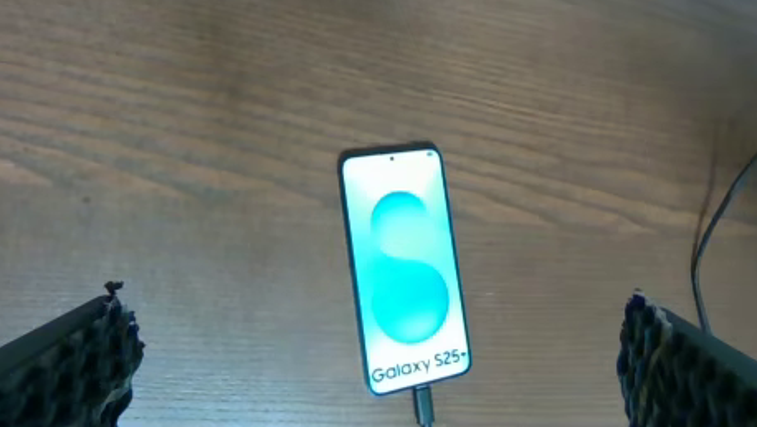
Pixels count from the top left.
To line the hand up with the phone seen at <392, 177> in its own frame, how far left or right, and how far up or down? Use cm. 0.5 centimeters to the right; 11.1 centimeters down
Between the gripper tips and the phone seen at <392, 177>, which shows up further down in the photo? the gripper tips
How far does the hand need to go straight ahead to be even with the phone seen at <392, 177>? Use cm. 25.1 centimeters
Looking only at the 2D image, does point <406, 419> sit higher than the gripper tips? no
